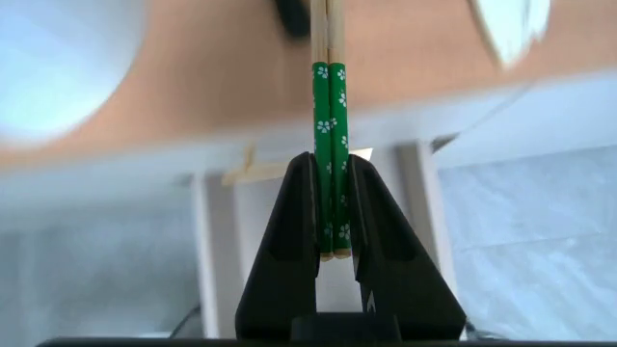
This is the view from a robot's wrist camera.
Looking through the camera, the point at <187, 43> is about 8.2in away.
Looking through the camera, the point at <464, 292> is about 34.8in away.
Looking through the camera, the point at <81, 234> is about 39.8in away.
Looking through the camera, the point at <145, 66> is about 8.1in away.
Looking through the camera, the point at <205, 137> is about 8.0in away.
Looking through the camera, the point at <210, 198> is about 19.0in away.
